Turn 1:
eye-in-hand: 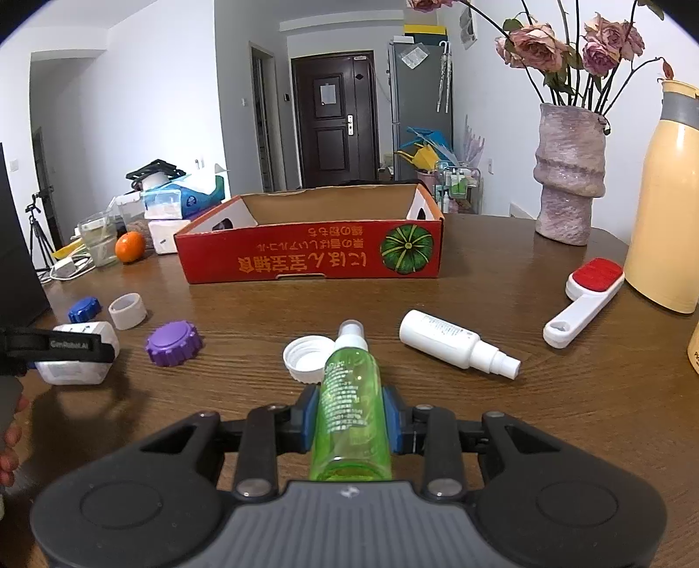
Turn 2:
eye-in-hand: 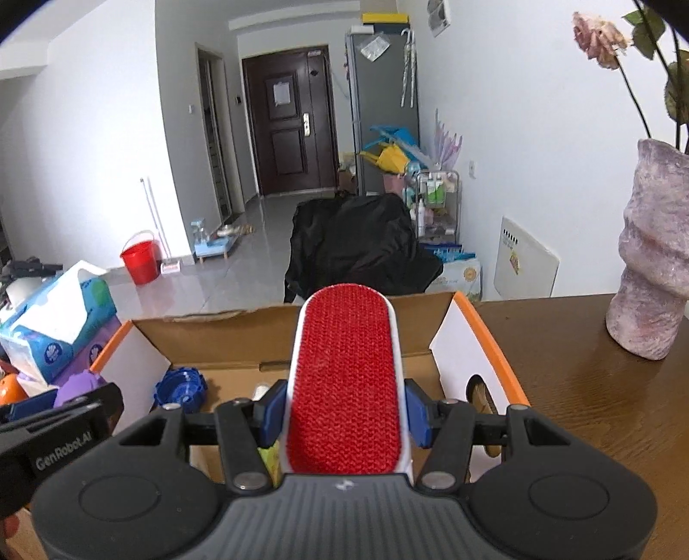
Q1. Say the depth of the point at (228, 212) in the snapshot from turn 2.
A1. approximately 3.359 meters

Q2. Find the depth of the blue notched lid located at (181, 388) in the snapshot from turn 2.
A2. approximately 0.269 meters

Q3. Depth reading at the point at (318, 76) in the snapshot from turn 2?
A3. approximately 3.452 meters

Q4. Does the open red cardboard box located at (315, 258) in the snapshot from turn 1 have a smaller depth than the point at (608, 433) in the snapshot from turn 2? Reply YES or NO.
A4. NO

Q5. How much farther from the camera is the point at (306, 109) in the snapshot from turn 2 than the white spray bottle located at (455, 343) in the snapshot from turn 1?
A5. 3.485 meters

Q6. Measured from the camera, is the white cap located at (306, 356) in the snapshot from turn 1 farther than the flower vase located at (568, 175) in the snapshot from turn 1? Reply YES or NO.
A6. NO

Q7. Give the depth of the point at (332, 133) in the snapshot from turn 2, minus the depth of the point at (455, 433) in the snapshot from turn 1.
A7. 3.835 meters

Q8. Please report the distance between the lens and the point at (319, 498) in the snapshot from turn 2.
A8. approximately 0.051 meters

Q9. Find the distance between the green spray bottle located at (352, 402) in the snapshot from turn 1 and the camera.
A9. approximately 0.121 meters

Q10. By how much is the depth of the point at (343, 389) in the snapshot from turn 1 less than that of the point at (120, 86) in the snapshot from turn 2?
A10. 1.457 meters

